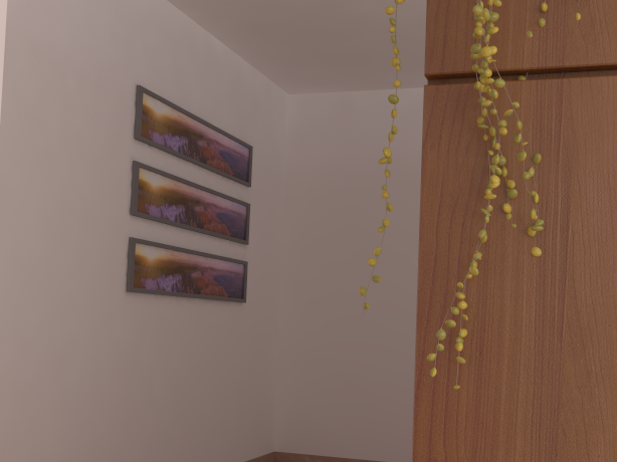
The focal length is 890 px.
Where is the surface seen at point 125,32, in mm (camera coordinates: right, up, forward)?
(-819, 884, 4003)

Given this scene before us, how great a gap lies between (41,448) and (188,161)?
5.76 feet

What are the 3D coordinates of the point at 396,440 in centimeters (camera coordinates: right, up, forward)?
(56, -133, 560)

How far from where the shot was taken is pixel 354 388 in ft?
18.8

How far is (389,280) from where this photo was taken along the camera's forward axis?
5.73 metres

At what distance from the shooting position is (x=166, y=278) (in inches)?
172

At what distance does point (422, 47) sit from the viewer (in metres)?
4.99

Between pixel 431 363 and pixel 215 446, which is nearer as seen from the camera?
pixel 431 363

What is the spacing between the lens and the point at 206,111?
482 cm

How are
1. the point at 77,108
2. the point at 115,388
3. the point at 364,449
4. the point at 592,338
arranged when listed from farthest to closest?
1. the point at 364,449
2. the point at 115,388
3. the point at 77,108
4. the point at 592,338

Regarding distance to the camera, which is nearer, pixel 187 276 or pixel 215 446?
pixel 187 276

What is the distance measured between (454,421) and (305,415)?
5036mm

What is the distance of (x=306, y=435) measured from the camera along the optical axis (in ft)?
19.0

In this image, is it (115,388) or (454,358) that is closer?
(454,358)

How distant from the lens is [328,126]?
5978mm

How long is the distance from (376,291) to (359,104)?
1237mm

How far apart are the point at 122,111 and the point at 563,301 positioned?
336 cm

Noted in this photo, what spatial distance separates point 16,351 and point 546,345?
2740 mm

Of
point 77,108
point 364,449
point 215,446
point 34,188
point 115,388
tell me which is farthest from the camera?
point 364,449

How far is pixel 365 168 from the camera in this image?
5865mm

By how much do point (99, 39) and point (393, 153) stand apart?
8.17ft

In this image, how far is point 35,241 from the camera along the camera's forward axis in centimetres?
336

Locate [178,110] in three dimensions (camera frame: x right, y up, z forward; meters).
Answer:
(-0.65, 0.60, 4.49)
